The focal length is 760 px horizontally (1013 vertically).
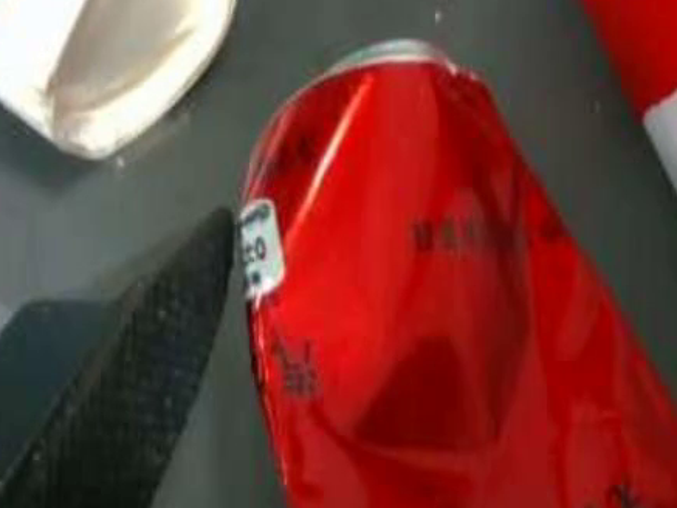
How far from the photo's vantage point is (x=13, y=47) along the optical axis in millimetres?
161

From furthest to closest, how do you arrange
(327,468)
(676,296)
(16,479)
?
(676,296)
(327,468)
(16,479)

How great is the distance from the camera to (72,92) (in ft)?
0.571

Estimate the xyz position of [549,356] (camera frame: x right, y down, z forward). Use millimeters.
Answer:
(35, 13, 119)

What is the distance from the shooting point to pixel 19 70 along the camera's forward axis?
0.534ft

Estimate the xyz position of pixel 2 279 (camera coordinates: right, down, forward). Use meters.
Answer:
(-0.071, 0.004, 0.178)

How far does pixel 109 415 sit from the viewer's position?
9.1cm

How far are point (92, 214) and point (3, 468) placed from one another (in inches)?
4.55

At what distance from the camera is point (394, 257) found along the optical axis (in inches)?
4.65

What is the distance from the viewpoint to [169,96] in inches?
7.56

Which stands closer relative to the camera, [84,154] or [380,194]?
[380,194]

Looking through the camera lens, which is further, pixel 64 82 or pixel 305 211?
pixel 64 82

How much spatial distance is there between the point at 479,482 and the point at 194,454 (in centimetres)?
7.1

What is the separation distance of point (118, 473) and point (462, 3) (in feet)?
0.487

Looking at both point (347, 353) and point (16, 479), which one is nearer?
point (16, 479)

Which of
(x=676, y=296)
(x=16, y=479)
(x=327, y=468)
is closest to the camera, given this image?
(x=16, y=479)

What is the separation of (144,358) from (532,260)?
0.065m

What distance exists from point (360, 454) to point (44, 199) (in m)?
0.112

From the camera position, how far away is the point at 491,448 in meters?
0.110

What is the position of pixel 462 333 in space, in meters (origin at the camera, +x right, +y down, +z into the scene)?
(0.020, 0.009, 0.116)

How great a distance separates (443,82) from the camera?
0.132 meters

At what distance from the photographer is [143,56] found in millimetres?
184

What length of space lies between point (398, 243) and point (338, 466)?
0.091 feet
